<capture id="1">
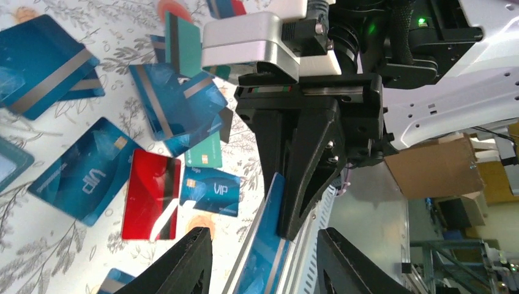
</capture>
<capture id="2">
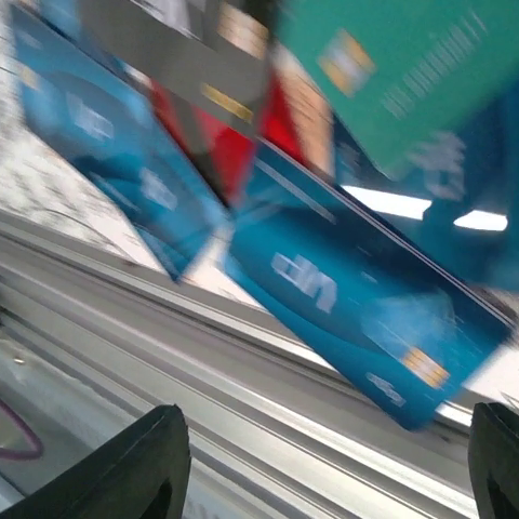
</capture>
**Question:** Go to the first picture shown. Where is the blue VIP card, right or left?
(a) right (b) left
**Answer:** b

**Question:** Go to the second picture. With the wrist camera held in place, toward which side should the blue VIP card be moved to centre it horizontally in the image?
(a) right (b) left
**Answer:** b

